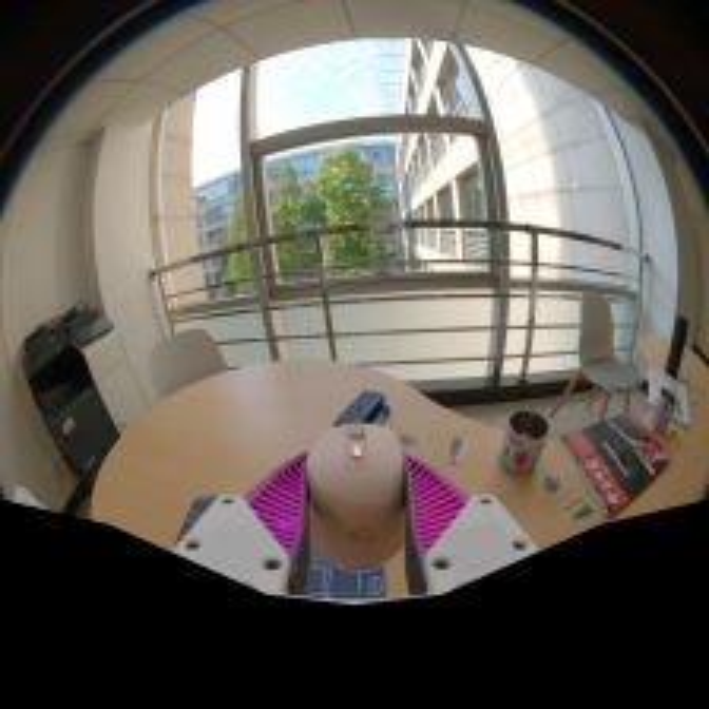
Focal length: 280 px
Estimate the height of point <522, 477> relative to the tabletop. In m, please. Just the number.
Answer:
0.000
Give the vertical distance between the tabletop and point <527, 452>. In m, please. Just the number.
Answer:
0.053
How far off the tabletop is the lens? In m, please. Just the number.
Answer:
0.345
